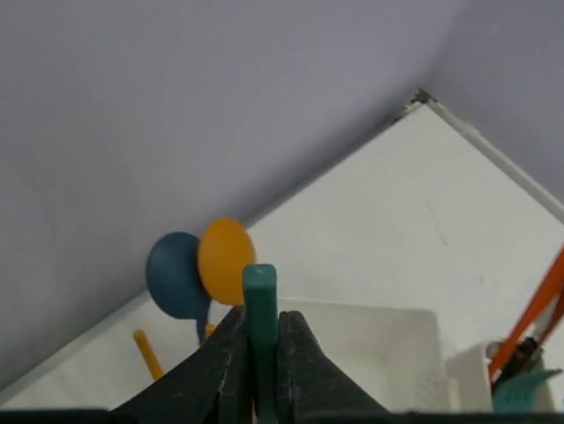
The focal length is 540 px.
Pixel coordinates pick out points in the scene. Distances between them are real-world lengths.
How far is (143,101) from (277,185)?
0.247 m

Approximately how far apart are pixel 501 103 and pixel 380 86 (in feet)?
0.509

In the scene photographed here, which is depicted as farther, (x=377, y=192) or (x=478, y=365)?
(x=377, y=192)

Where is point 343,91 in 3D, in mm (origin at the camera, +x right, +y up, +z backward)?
(56, 108, -499)

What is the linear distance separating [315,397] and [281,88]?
347 millimetres

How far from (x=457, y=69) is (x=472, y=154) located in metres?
0.102

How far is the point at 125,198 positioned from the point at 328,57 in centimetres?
19.2

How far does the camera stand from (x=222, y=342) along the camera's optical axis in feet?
0.369

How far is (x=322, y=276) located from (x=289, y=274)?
3.0cm

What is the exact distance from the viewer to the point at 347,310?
14.29 inches

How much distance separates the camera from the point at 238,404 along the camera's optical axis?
0.088m

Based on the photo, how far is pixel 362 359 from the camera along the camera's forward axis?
436 millimetres

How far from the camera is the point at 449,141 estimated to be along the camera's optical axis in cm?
61.4

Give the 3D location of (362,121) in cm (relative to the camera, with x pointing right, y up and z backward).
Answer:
(8.8, 9.7, -59.5)

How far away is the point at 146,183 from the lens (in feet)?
1.183

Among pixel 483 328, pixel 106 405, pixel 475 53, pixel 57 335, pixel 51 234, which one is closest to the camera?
pixel 51 234

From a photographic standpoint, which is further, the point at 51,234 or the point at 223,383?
the point at 51,234

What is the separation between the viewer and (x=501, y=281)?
52.0 centimetres

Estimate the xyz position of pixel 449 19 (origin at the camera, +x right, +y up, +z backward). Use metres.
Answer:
(0.176, 0.201, -0.581)

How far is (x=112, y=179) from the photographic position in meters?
0.328

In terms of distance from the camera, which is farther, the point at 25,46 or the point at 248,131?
the point at 248,131

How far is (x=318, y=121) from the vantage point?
1.658 ft

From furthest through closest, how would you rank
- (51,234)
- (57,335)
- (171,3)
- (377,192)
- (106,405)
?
(377,192) > (57,335) > (106,405) > (51,234) > (171,3)
